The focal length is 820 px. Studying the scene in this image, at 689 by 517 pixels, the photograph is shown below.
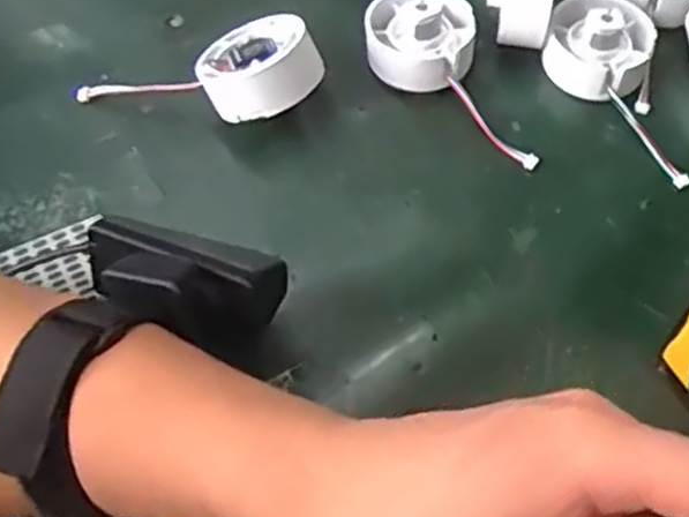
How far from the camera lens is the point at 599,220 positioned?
1.166ft

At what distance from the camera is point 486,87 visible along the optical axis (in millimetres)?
432

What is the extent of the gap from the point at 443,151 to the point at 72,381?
20.0 centimetres

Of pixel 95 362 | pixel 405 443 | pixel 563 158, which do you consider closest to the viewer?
pixel 405 443

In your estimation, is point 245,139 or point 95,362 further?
point 245,139

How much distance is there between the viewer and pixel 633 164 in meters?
0.369

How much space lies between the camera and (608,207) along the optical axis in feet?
1.175

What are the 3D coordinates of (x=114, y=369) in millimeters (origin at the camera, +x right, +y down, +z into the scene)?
(-68, 32, 264)

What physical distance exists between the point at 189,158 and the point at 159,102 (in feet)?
0.129

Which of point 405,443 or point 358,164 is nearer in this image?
point 405,443

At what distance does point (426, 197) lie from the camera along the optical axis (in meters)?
0.374

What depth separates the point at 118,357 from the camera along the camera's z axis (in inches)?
10.57

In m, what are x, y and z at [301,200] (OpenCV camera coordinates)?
(-0.018, -0.028, 0.376)

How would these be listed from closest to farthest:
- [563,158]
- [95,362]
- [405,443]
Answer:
[405,443] < [95,362] < [563,158]

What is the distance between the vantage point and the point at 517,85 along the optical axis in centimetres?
42.6

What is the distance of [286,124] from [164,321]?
0.448 ft

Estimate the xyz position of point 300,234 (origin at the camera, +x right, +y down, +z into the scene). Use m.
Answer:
(-0.018, -0.012, 0.366)

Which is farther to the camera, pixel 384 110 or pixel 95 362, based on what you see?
pixel 384 110

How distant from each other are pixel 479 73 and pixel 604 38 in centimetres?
7.1

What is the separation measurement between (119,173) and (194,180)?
0.034m

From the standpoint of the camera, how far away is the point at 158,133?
39.6 centimetres

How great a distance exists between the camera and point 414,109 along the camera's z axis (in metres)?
0.404

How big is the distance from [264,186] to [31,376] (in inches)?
5.72
